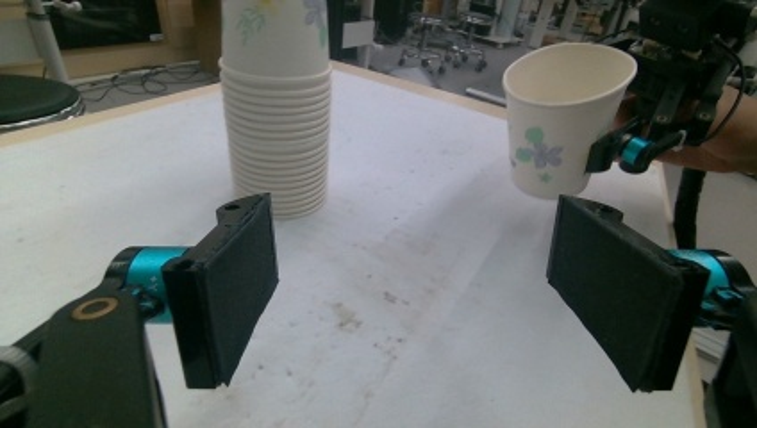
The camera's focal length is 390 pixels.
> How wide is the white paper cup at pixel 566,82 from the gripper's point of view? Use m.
0.062 meters
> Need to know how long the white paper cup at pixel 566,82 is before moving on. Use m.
0.098 meters
